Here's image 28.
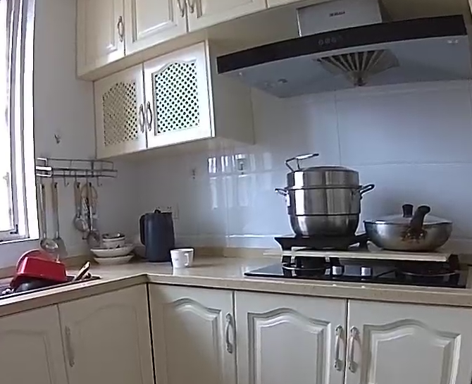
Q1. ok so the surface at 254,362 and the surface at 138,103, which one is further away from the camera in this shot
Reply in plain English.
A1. Of the surface at 254,362 and the surface at 138,103, the more remote from the camera is the surface at 138,103.

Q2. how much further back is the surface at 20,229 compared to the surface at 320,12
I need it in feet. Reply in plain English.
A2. Behind the surface at 320,12, at a greater camera distance, sits the surface at 20,229, by 1.6 feet.

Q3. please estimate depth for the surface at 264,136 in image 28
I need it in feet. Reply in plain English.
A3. The camera is separated from the surface at 264,136 in image 28 by 7.2 feet.

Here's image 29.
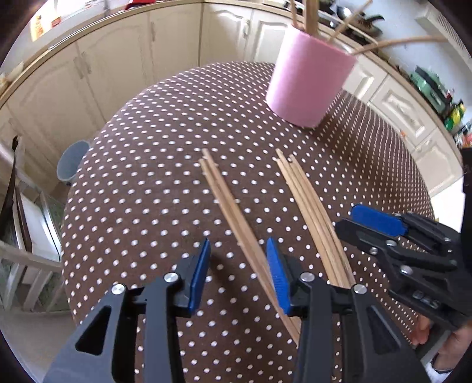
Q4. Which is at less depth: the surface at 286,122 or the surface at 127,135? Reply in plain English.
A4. Comparing the surface at 286,122 and the surface at 127,135, the smaller distance from the camera belongs to the surface at 127,135.

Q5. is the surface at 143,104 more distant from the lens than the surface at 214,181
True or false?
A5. true

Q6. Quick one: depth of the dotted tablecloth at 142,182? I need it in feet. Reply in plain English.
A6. The scene depth at the dotted tablecloth at 142,182 is 0.5 feet.

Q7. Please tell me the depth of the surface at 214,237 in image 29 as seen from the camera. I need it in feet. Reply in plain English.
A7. Looking through the camera, the surface at 214,237 in image 29 is about 0.5 feet away.

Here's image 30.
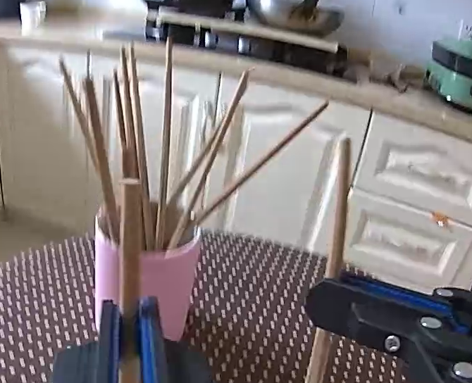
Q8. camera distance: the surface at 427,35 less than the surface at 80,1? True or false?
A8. true

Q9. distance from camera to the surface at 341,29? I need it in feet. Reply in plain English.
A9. The surface at 341,29 lies at roughly 5.2 feet from the camera.

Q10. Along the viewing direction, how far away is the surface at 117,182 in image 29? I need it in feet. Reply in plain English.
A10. The estimated depth of the surface at 117,182 in image 29 from the camera is 0.5 feet.

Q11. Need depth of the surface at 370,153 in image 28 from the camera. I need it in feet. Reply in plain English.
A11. The surface at 370,153 in image 28 lies at roughly 6.3 feet from the camera.

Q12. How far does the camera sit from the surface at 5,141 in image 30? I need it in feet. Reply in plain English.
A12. The scene depth at the surface at 5,141 in image 30 is 4.6 feet.

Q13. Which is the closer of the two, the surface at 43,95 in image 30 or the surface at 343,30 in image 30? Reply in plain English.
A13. Depth-wise, of the surface at 43,95 in image 30 and the surface at 343,30 in image 30, the nearer is the surface at 43,95 in image 30.

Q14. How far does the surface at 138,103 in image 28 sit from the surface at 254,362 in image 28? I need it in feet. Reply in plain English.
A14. In the real scene, the surface at 254,362 in image 28 and the surface at 138,103 in image 28 are separated by 4.6 feet, point to point.

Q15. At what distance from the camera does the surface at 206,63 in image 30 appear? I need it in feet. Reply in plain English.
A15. From the lens, the surface at 206,63 in image 30 is about 3.8 feet away.

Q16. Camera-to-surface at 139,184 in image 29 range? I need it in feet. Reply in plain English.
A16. Looking through the camera, the surface at 139,184 in image 29 is about 0.5 feet away.

